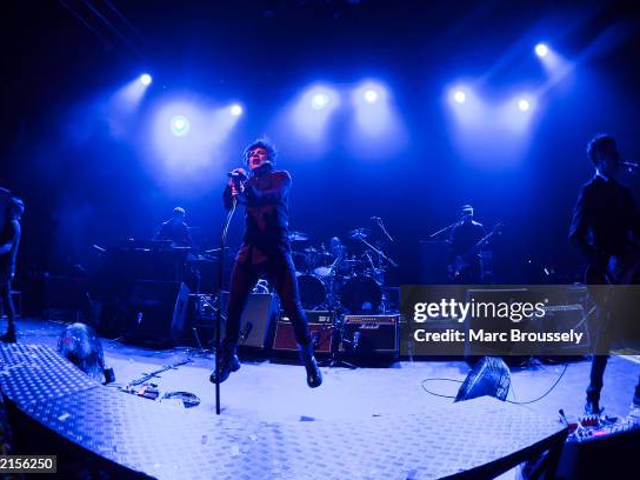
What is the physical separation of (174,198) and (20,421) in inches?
491

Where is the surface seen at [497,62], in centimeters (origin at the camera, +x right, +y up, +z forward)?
(501, 501, 1060)

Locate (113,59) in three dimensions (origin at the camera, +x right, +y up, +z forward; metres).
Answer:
(-5.50, 4.83, 10.44)

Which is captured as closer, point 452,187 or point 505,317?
point 505,317

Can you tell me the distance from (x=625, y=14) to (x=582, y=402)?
9.38 metres

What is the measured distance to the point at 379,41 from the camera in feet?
34.3

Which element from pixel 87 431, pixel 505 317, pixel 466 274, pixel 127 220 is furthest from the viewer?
pixel 127 220

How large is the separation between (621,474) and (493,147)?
12.0 meters

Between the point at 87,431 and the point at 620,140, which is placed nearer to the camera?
the point at 87,431

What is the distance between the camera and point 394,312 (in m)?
9.65

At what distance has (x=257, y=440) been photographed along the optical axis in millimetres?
1341

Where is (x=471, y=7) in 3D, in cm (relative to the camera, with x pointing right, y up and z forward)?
(363, 556, 900)

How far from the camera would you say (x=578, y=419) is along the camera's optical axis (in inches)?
122

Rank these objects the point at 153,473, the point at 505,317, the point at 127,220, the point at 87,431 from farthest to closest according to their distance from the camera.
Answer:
1. the point at 127,220
2. the point at 505,317
3. the point at 87,431
4. the point at 153,473

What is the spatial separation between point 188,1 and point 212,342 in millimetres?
7550

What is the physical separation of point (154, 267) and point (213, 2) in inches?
242

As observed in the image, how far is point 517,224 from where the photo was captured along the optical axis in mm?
11800

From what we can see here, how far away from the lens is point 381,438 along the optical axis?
1.33 meters

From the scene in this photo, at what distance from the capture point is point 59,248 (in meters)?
12.0

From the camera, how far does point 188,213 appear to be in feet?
43.1

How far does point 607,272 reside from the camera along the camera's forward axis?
3169 mm

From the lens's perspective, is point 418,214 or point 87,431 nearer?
point 87,431

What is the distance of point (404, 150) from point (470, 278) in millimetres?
5648
